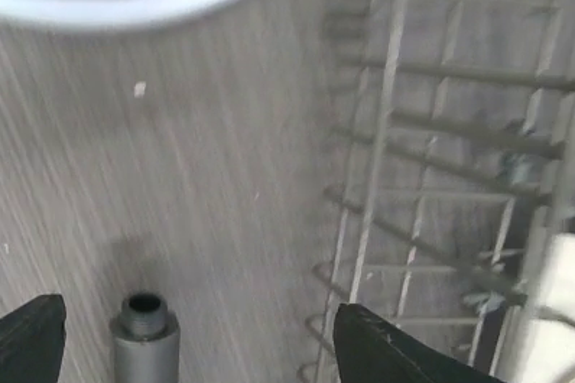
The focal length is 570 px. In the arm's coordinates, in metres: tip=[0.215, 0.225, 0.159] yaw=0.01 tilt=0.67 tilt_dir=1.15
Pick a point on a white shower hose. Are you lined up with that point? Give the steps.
White shower hose: at (68, 10)
Going straight down, the gripper lands at: (114, 206)
Error right in the image ≈ -0.020 m
Error up in the image ≈ 0.085 m
Image right, in the arm's axes = (cos(yaw), sin(yaw)) = (cos(0.01), sin(0.01)) = (1.000, 0.010)
Image up, in the arm's axes = (-sin(yaw), cos(yaw)) = (-0.010, 1.000)
Move = error right × image right + error up × image up = -0.020 × (1.000, 0.010) + 0.085 × (-0.010, 1.000) = (-0.021, 0.085) m
Target = tip + move = (0.215, 0.225) + (-0.021, 0.085) = (0.194, 0.310) m
Distance to move = √((-0.021)² + 0.085²) = 0.088 m
Lined up (within 0.02 m)? 0.088 ≥ 0.02, so no
